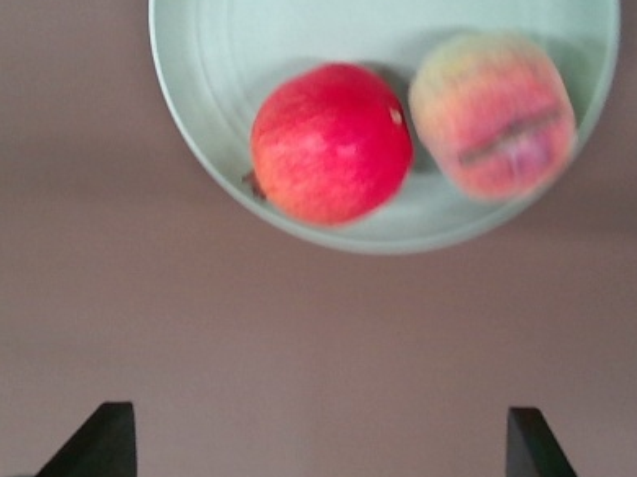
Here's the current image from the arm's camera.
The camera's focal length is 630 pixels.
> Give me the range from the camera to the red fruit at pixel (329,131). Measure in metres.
around 0.285 m
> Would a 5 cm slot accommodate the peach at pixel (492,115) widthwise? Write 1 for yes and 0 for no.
0
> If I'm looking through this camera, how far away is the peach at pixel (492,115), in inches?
around 11.0 in
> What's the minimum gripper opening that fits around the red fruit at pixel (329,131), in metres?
around 0.079 m
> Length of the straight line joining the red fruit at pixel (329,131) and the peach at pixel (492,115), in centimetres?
around 7.3 cm
